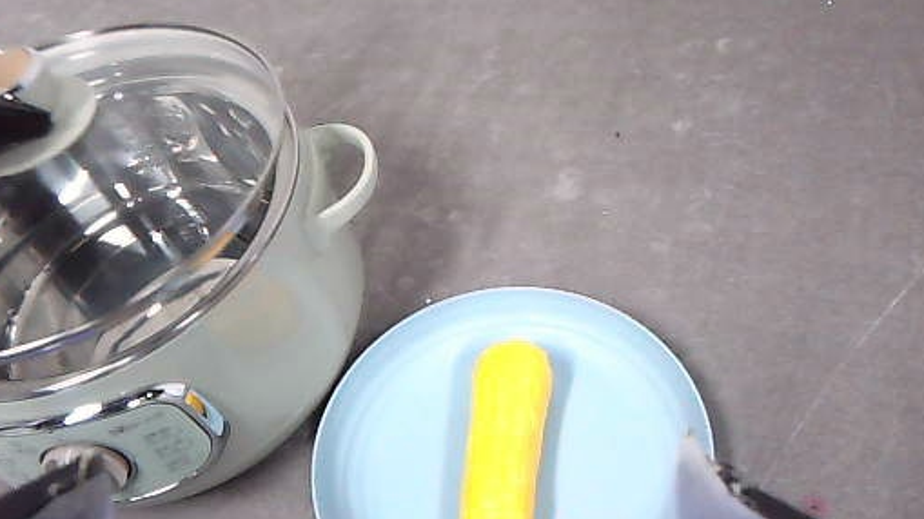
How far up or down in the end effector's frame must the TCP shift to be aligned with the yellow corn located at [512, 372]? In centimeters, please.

down: 10.6 cm

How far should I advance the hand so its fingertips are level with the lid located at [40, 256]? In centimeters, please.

35.9 cm

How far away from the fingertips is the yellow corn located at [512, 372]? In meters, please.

0.291 m

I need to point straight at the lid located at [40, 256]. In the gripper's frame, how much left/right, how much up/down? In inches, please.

left: 8.4 in and down: 2.9 in

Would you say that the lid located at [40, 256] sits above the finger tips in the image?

yes

